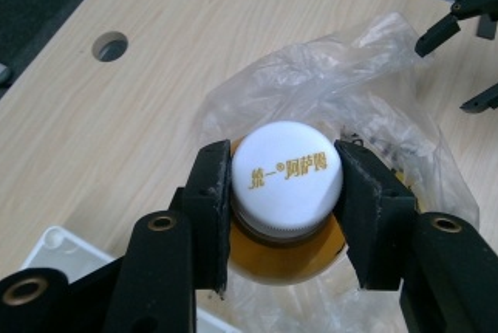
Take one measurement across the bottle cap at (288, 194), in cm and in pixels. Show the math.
Actual size ≈ 3.3 cm
Opposite edges: (280, 121), (293, 238)
Size in pixels = √((293 - 280)² + (238 - 121)²) = 118 px
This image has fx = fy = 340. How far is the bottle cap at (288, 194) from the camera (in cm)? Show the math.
Depth = focal length · actual size / size in pixels = 340 · 3.3 / 118 = 9.5 cm
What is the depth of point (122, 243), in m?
0.356
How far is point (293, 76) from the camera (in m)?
0.349
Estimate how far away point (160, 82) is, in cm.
42.1
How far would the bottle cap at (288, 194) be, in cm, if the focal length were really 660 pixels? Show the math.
Depth = focal length · actual size / size in pixels = 660 · 3.3 / 118 = 18.5 cm
